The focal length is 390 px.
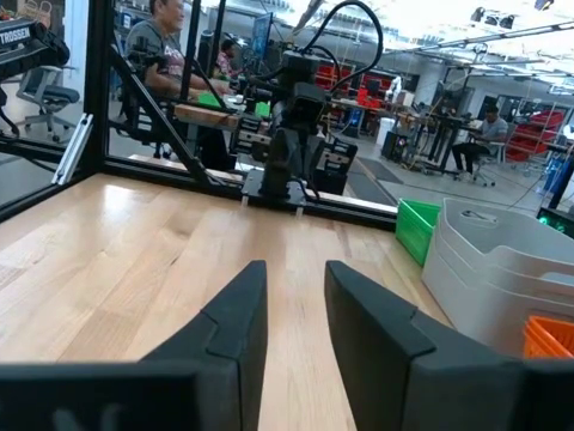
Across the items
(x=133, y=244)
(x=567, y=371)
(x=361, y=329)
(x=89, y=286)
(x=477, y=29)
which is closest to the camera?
(x=567, y=371)

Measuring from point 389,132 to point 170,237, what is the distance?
5070 mm

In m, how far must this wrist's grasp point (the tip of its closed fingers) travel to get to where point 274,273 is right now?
0.42

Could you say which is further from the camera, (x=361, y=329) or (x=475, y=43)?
(x=475, y=43)

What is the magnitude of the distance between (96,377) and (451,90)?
19.023 feet

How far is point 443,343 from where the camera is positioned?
63mm

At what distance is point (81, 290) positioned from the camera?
389mm

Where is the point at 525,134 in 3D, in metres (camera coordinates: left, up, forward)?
(-3.039, 1.032, 5.074)

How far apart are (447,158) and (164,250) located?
528.8cm

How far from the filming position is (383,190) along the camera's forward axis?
3940mm

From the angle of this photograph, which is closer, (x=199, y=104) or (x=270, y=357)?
(x=270, y=357)

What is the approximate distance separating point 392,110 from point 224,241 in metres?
5.10

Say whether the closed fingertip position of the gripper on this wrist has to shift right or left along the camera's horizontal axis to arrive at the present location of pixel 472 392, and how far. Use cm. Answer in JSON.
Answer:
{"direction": "right", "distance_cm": 1.8}

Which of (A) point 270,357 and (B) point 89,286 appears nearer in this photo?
(A) point 270,357

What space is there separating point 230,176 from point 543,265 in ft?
2.11

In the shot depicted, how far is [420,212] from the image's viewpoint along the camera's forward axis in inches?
30.19

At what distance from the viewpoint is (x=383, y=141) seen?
5.29 m

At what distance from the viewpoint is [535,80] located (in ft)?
16.37

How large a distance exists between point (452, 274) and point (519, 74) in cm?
554.9

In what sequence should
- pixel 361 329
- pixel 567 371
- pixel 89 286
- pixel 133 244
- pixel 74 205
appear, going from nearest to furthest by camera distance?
pixel 567 371
pixel 361 329
pixel 89 286
pixel 133 244
pixel 74 205

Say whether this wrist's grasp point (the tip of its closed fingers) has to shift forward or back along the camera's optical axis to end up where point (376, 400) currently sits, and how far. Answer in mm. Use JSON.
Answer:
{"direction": "back", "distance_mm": 32}

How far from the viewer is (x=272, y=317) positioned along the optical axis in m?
0.42

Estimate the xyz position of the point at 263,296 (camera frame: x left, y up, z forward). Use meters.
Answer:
(0.005, -0.018, 0.086)

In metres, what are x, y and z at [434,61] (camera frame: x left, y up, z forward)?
(-1.909, 1.998, 5.106)

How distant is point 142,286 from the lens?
1.387ft

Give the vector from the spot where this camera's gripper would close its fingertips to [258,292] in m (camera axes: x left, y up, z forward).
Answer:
(0.010, 0.002, -0.028)

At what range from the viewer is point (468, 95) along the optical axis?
16.901 ft
